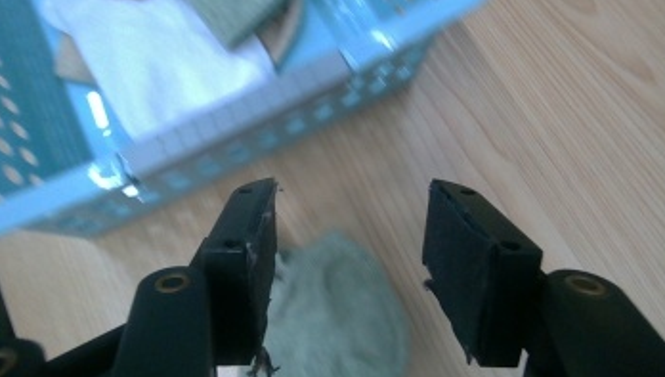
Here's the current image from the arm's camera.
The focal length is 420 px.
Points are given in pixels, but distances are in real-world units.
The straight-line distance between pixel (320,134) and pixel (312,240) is 55 millimeters.
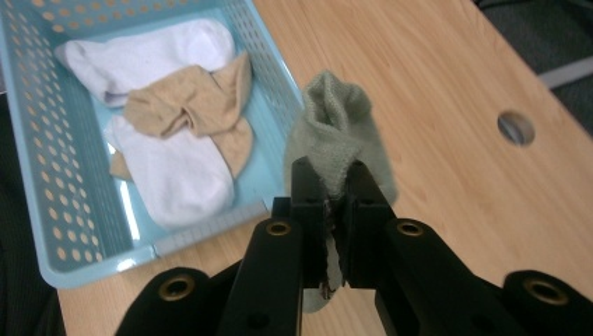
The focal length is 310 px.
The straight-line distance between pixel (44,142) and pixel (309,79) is 264 millimeters.
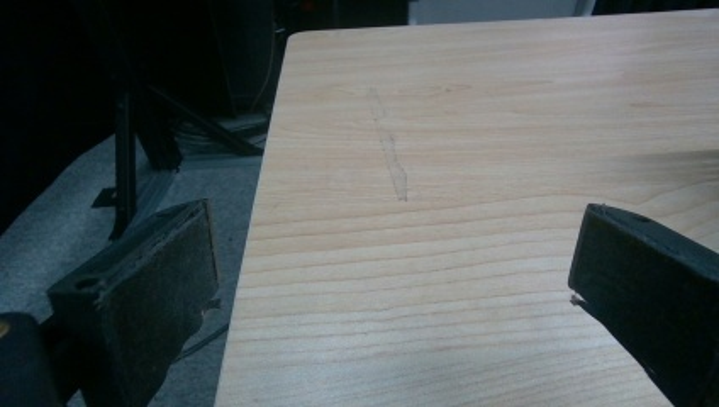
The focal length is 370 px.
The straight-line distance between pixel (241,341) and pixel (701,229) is 225 millimeters.
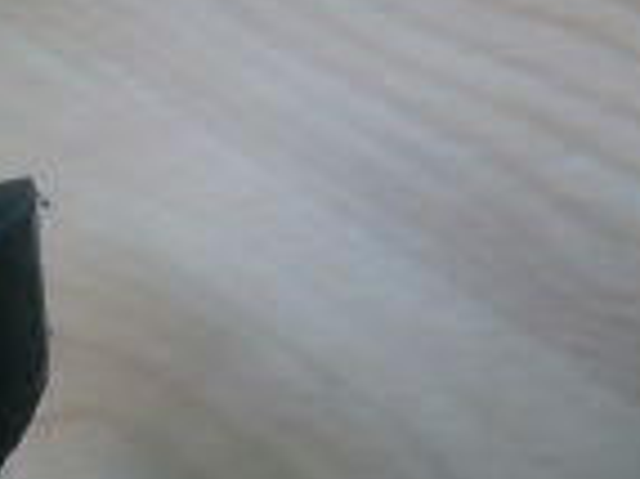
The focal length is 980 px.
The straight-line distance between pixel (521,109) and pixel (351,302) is 39 millimeters.
